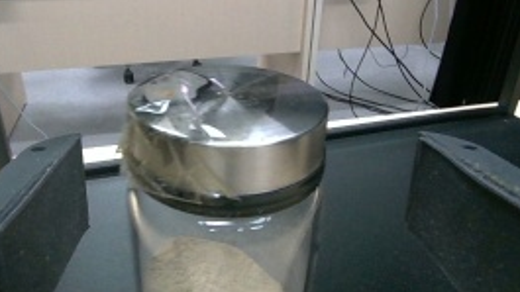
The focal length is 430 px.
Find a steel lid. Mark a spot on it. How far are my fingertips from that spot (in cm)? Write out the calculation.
Where the fingertips would meet: at (249, 153), depth ≈ 11.4 cm
Steel lid: at (226, 130), depth ≈ 9.9 cm
Forward = object depth - fingertip depth = 9.9 - 11.4 = -1.5 cm
Right of the fingertips ≈ -0.7 cm
Down from the fingertips ≈ -0.6 cm
Distance = √(forward² + right² + down²) = √((-1.5)² + (-0.7)² + (-0.6)²) = 1.8 cm
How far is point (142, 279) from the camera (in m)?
0.13
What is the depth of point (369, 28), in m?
1.56
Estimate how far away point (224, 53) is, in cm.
153.9
